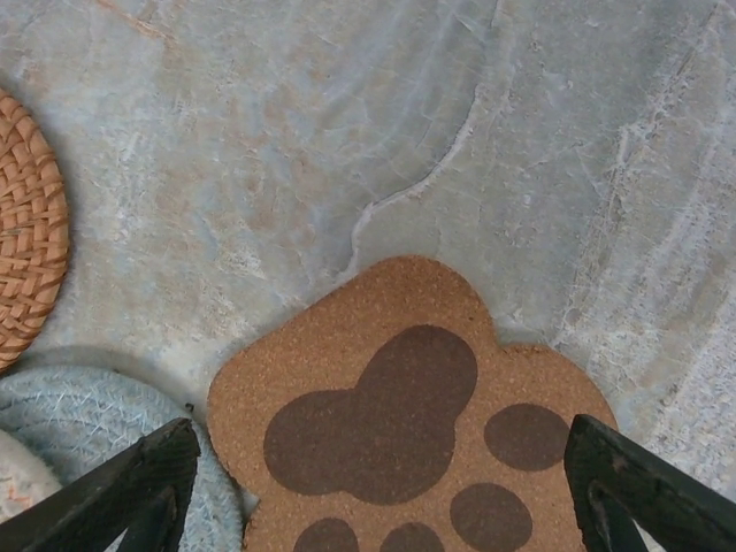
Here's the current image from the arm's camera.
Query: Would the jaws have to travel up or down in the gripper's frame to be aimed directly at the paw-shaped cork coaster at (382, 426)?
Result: down
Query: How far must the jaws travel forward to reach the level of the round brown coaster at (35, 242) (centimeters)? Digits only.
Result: 5.3
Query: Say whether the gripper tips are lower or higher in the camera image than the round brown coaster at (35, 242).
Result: lower
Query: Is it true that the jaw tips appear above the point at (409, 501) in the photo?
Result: yes
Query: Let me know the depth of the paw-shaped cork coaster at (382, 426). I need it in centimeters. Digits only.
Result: 13.2
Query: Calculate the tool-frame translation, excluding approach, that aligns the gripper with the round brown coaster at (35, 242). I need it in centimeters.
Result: left by 10.4 and up by 2.4
